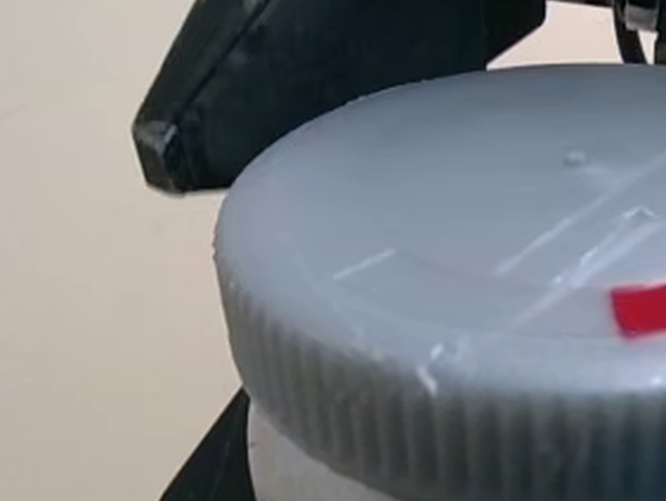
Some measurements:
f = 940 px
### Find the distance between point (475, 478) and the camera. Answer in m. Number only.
0.061

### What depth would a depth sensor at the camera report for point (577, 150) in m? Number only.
0.083

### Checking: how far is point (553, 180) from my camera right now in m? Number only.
0.079

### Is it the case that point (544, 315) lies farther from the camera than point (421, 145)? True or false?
false

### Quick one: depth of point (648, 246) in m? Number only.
0.067

